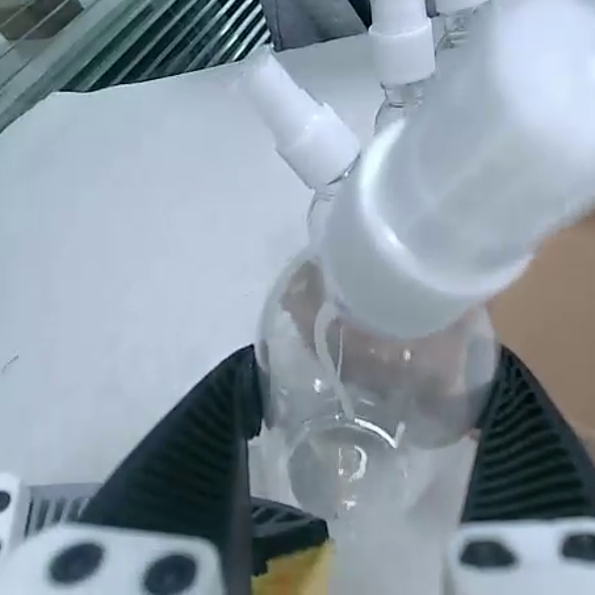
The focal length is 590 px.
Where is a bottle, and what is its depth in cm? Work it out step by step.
Location: (402, 29)
Opposite edges: (371, 48), (433, 45)
Apparent span = √((433 - 371)² + (48 - 45)²) = 62 px
Actual span ≈ 2.0 cm
Depth = focal length × actual span / apparent span = 590 × 2.0 / 62 = 19.0 cm
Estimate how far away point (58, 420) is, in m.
0.32
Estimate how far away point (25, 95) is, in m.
0.70
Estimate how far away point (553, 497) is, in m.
0.09
